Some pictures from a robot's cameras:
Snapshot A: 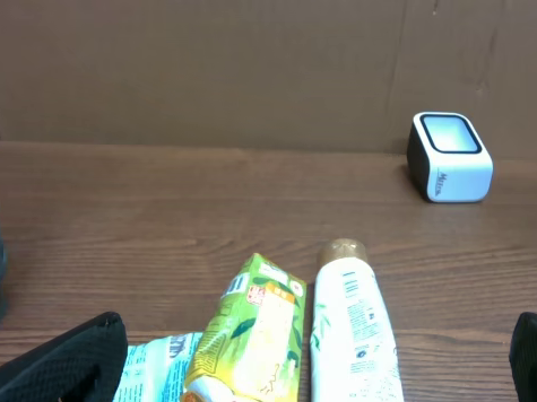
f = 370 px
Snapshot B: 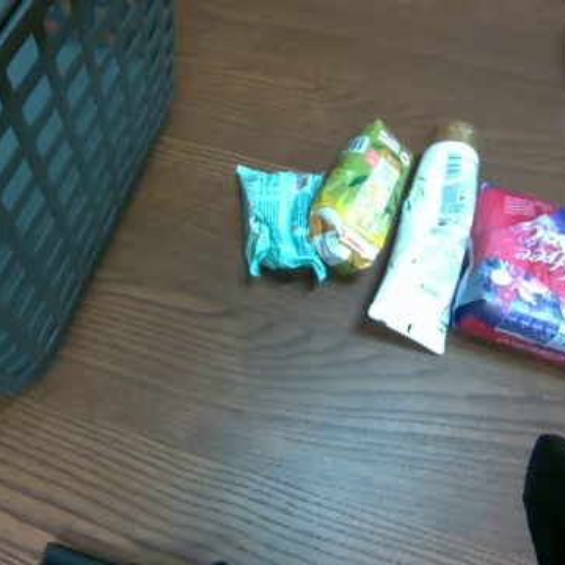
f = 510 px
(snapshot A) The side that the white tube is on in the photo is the right.
